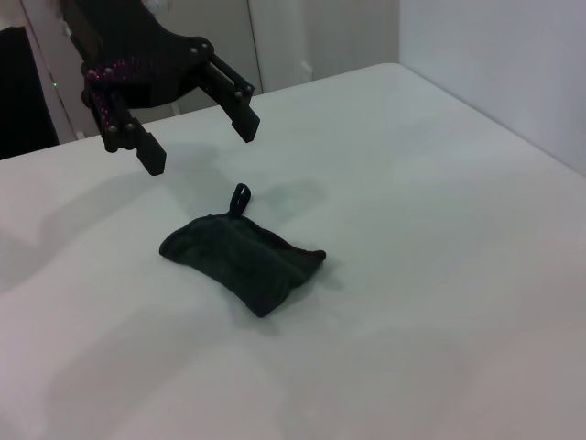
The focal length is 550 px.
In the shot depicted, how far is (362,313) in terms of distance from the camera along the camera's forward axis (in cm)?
43.5

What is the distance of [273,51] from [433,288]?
145.5 centimetres

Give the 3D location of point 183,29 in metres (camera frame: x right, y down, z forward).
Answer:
(-0.383, -0.635, 1.851)

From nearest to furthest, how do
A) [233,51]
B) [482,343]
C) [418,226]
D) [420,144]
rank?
[482,343] → [418,226] → [420,144] → [233,51]

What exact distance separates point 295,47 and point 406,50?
2.761ft

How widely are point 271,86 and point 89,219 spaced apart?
1419mm

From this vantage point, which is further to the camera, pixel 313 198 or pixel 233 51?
pixel 233 51

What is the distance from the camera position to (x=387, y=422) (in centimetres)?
36.2

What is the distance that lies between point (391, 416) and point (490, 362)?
0.083 meters

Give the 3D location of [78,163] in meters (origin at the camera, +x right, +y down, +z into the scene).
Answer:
(-0.262, -0.068, 0.662)

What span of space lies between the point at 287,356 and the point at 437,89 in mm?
455

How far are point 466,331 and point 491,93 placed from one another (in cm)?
33.1

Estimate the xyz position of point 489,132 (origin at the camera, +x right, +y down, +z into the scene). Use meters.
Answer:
(0.214, -0.100, 0.629)

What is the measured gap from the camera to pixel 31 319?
464 millimetres

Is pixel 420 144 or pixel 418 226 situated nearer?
pixel 418 226

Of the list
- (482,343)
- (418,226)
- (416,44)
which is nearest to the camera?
(482,343)

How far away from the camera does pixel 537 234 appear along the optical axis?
19.31 inches

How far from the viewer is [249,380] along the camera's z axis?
396 millimetres

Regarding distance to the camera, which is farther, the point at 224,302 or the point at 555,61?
the point at 555,61

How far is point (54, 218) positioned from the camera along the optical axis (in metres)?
0.576

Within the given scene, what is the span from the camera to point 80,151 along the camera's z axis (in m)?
0.683

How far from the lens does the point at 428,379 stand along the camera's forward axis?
15.12 inches

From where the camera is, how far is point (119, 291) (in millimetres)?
481
